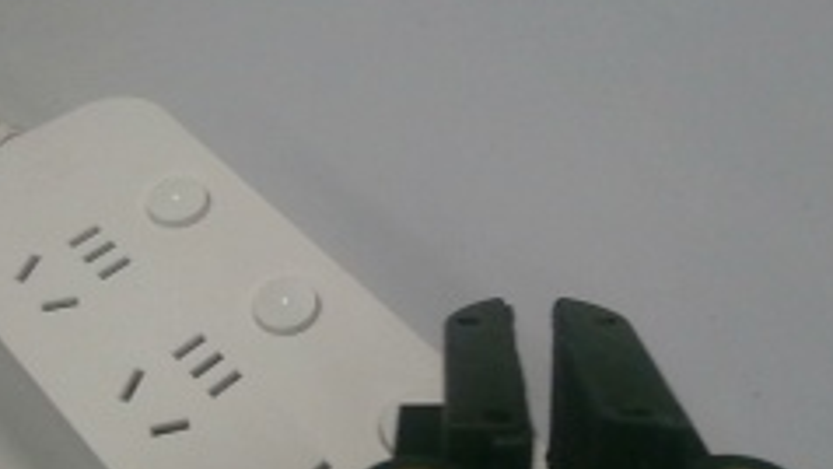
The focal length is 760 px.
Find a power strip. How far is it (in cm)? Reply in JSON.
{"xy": [222, 362], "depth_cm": 16.6}
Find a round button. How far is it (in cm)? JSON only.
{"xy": [285, 302], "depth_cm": 17.3}
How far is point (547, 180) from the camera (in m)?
0.244
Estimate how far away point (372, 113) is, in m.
0.254
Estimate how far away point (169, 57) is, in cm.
26.2
